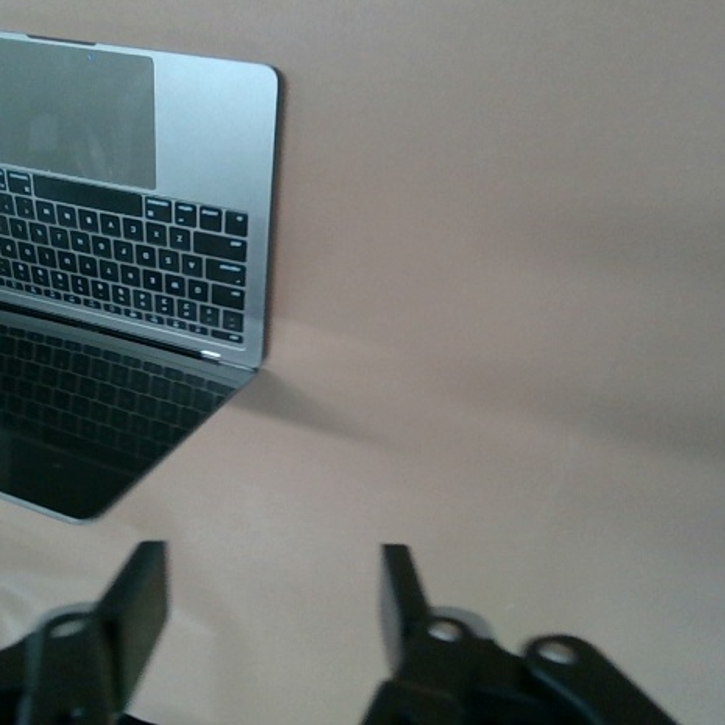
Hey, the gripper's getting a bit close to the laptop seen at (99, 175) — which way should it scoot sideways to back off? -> Right
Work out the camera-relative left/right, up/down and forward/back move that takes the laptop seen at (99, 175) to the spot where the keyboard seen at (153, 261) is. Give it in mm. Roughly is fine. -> Right 34 mm / down 58 mm / forward 18 mm
